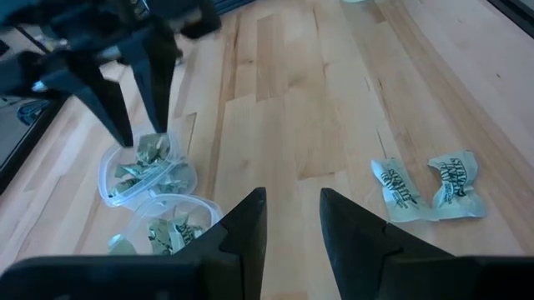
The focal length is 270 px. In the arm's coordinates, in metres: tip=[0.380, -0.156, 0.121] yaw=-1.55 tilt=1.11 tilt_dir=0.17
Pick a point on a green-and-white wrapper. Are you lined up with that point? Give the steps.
Green-and-white wrapper: at (456, 203)
Going straight down, the gripper lands at: (330, 283)
Error right in the image ≈ 0.094 m
Error up in the image ≈ 0.038 m
Image right, in the arm's axes = (cos(yaw), sin(yaw)) = (cos(-1.55), sin(-1.55)) = (0.021, -1.000)
Image up, in the arm's axes = (-sin(yaw), cos(yaw)) = (1.000, 0.021)
Move = error right * image right + error up * image up = 0.094 * (0.021, -1.000) + 0.038 * (1.000, 0.021) = (0.040, -0.093) m
Target = tip + move = (0.380, -0.156) + (0.040, -0.093) = (0.420, -0.249) m
Length of the move = sqrt(0.040^2 + (-0.093)^2) = 0.101 m
Lined up (within 0.02 m)? 0.101 >= 0.02, so no
